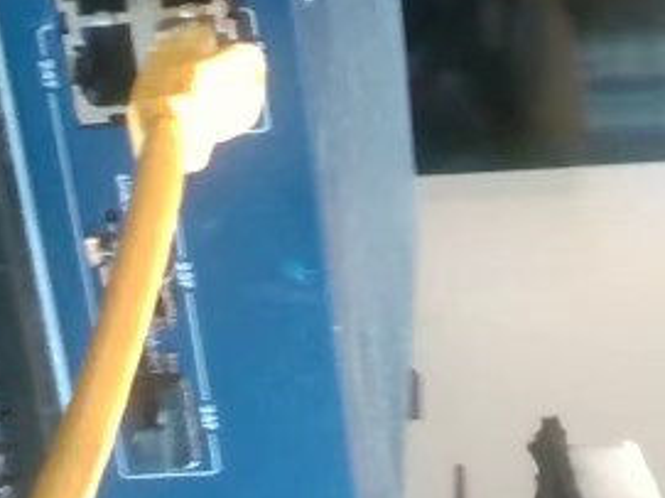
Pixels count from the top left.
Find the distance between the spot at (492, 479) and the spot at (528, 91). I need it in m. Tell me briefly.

1.32 m or so.

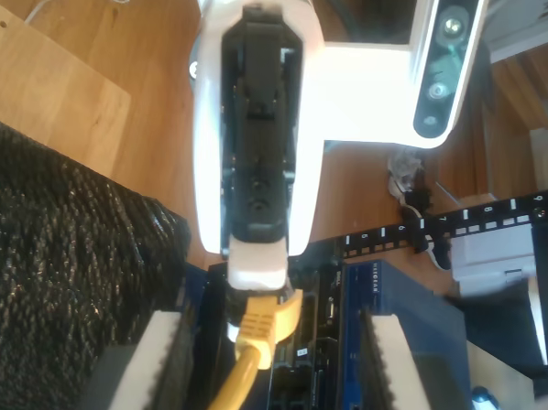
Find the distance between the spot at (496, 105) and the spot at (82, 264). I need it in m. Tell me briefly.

3.65 m or so.

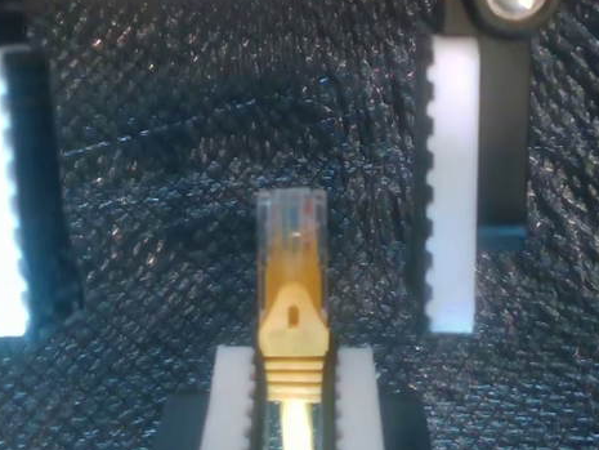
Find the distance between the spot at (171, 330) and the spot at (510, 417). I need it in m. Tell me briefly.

0.19 m or so.

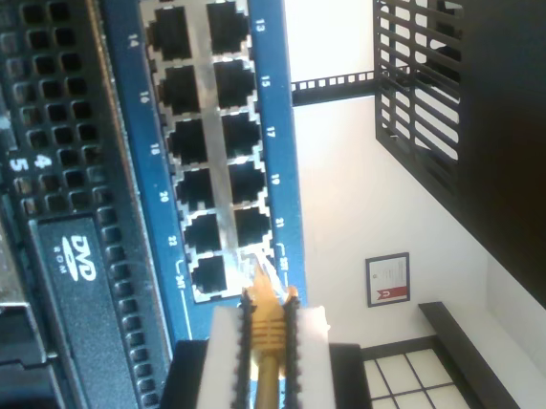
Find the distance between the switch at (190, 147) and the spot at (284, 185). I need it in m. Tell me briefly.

0.03 m or so.

